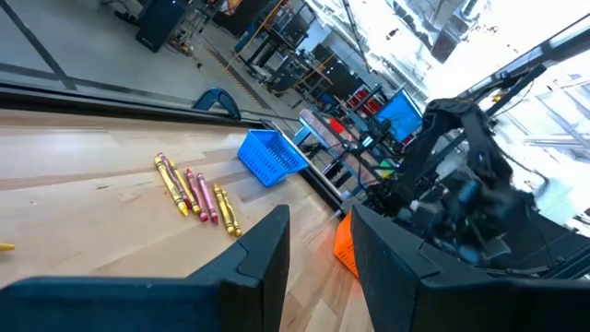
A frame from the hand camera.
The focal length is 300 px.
**Hand placement for shoving the yellow crayon located at column 177, row 197 toward the gripper: left or right side of it, from the camera's view?**
left

**Is the strip of image to the left of the yellow crayon located at column 177, row 197 wider than the strip to its right?**
no

